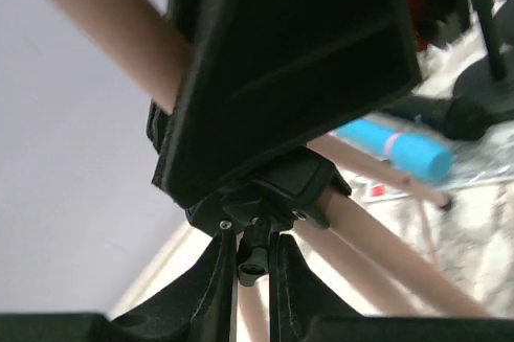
[request] In standard image pixel coordinates, would the check x(the tripod hub near [272, 192]) < x(the blue microphone near [398, 145]) pass?
[reply] yes
[request] Cropping steadily from the right border, which object starts losing pixels first: the small black knob near [251, 259] or the blue microphone near [398, 145]?
[reply] the blue microphone
[request] If paint floods the photo upward from the bottom, does the tripod hub near [272, 192] stay clear of it longer than the small black knob near [251, 259]?
[reply] yes
